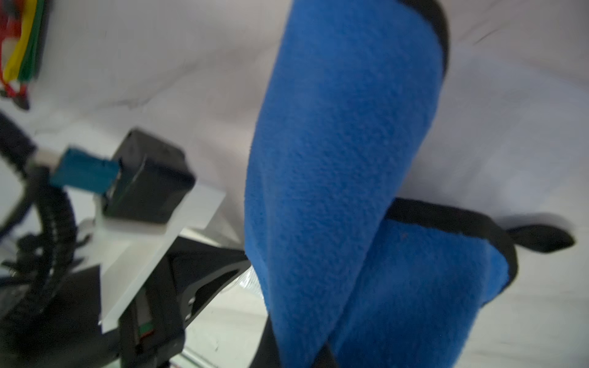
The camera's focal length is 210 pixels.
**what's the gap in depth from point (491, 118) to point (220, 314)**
Point (220, 314) is farther by 11.1 centimeters.

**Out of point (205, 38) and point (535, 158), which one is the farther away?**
Looks like point (205, 38).

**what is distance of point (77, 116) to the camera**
Roughly 23.6 centimeters.

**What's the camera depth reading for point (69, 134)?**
Maybe 24.6 centimeters.

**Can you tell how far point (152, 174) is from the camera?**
The depth is 9.5 centimeters.

